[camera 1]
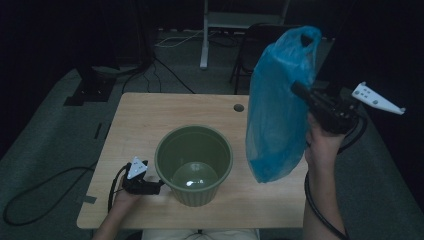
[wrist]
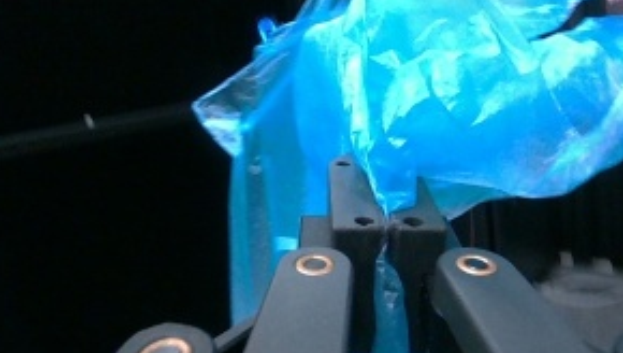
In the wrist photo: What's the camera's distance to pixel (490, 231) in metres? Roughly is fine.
About 1.7 meters
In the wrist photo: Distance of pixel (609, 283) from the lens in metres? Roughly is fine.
About 1.9 meters
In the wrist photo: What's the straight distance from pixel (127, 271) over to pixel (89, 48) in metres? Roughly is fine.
About 0.6 meters
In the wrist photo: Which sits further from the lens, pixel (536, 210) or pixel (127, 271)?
Pixel (536, 210)
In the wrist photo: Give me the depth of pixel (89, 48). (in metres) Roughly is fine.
About 1.2 meters
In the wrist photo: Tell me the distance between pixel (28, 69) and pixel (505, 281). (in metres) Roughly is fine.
About 1.3 meters
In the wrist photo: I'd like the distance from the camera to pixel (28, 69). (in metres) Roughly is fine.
About 1.1 meters
